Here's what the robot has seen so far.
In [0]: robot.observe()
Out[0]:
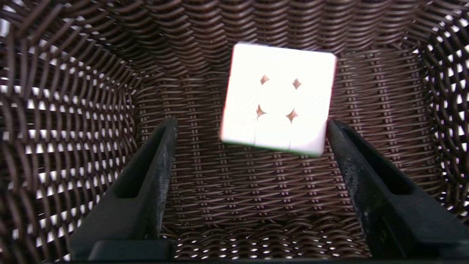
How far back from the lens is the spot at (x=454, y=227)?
7 cm

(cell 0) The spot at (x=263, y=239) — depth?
17 cm

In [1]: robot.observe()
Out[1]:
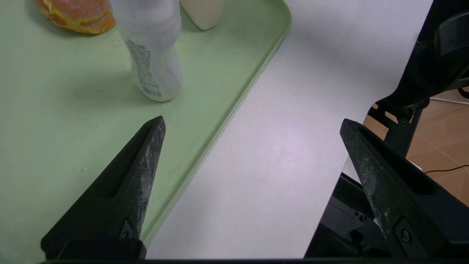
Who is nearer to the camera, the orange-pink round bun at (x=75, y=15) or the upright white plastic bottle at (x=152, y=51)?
the upright white plastic bottle

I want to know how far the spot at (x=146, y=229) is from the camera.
22 cm

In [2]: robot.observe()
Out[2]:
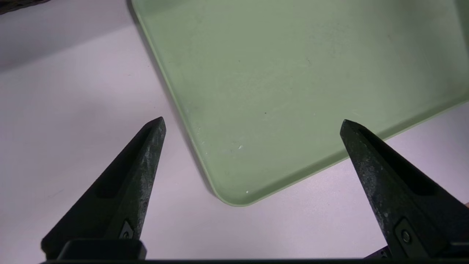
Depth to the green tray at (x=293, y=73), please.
27 cm

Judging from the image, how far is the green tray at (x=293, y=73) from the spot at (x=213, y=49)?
9 cm

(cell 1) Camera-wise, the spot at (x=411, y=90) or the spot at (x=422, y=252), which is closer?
the spot at (x=422, y=252)

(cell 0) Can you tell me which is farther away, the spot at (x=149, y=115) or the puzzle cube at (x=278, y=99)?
the spot at (x=149, y=115)

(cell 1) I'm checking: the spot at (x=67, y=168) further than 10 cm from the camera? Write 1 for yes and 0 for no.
1

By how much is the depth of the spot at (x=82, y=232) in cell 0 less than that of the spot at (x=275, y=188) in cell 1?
19 cm

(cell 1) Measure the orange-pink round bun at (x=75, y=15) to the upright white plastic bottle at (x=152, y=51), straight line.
12 cm

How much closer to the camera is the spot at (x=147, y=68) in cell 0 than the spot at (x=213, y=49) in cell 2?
6 cm

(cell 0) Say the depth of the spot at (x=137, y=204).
7 cm

